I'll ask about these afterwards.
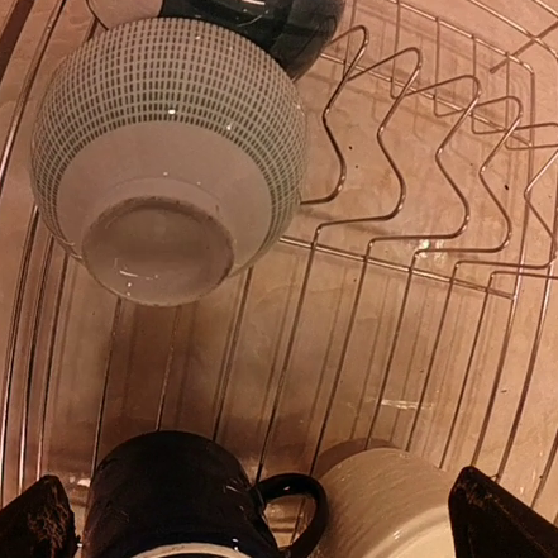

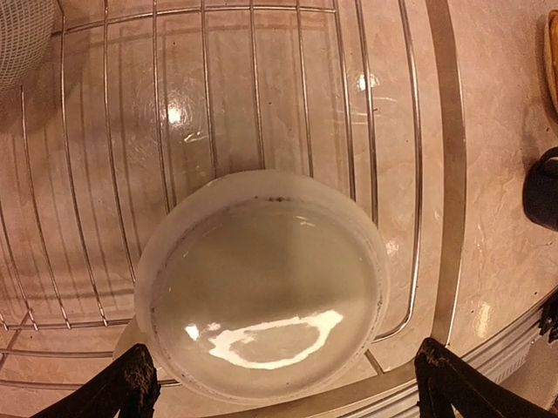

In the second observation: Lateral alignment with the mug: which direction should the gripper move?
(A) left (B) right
(B)
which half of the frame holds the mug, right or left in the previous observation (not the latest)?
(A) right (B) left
(B)
